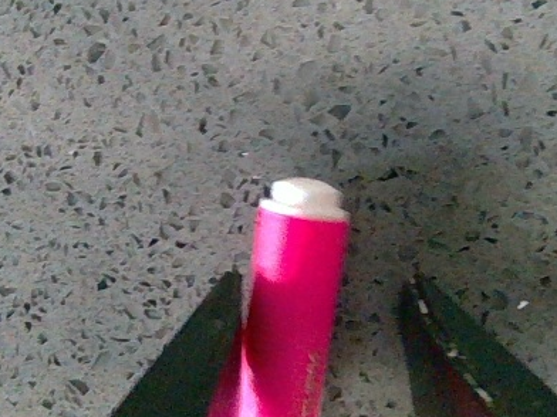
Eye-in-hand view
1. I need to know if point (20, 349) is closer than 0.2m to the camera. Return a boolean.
True
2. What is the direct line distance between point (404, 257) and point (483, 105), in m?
0.030m
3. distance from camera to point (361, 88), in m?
0.101m
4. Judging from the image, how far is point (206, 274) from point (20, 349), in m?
0.045m
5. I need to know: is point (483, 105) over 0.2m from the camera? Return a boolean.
False
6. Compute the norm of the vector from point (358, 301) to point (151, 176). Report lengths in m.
0.046m
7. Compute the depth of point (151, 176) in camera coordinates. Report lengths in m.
0.111m
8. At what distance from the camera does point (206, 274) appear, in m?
0.109m
